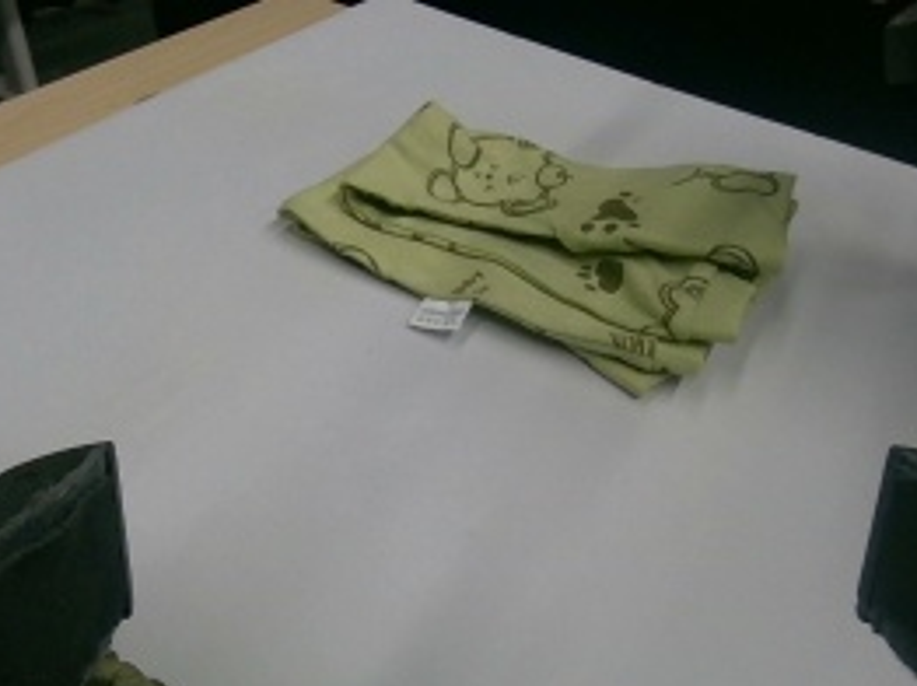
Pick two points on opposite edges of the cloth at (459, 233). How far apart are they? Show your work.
Physical span ~ 23.7 cm
Endpoints: (290, 199), (757, 293)
Apparent span = sqrt((757 - 290)**2 + (293 - 199)**2) = 476 px
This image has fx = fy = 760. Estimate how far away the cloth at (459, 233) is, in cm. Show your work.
Depth = focal length * physical span / apparent span = 760 * 23.7 / 476 = 37.8 cm
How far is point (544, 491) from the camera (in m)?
0.30
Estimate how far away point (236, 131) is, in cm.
46.9
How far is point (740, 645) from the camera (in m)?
0.27
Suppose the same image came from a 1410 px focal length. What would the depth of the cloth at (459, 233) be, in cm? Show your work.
Depth = focal length * physical span / apparent span = 1410 * 23.7 / 476 = 70.2 cm
